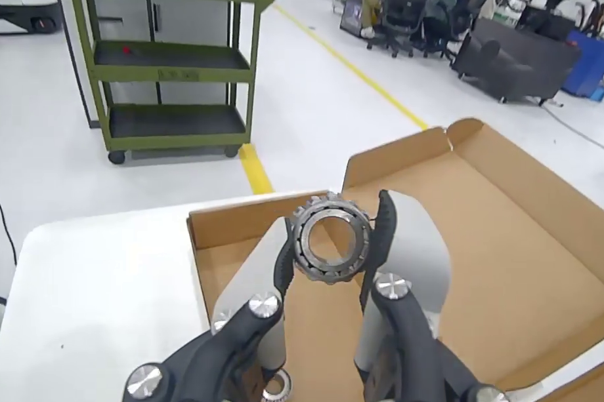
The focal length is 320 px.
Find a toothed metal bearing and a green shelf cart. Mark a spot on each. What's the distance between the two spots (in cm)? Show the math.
Toothed metal bearing: at (328, 206), depth ≈ 12.4 cm
Green shelf cart: at (130, 126), depth ≈ 141.2 cm
Gap across the image ≈ 95.5 cm
Depth gap = 141.2 - 12.4 = 128.8 cm
Total distance = sqrt(gap across the image^2 + depth gap^2) = sqrt(95.5^2 + 128.8^2) = 160.3 cm
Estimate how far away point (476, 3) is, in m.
3.26
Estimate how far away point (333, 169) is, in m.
1.65
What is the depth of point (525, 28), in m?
2.87
